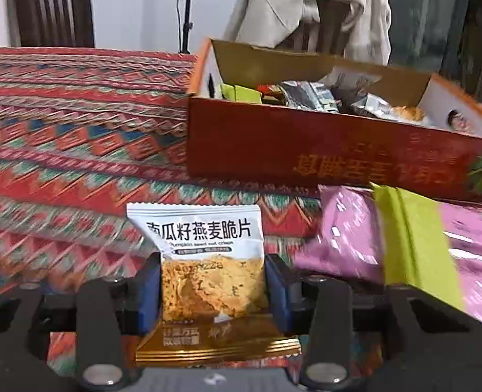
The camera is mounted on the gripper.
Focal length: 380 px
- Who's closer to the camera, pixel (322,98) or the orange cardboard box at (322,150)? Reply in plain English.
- The orange cardboard box at (322,150).
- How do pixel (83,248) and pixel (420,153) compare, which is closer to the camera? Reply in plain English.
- Pixel (83,248) sits closer.
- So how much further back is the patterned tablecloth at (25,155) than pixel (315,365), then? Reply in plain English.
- About 22.9cm further away.
